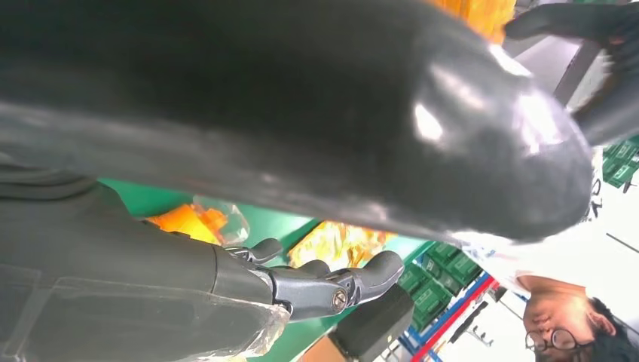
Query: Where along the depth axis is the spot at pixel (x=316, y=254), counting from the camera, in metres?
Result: 0.503 metres.
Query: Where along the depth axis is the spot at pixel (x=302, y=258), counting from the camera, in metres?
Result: 0.482 metres.
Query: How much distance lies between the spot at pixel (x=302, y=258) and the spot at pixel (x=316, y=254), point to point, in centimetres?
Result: 3.0 centimetres.
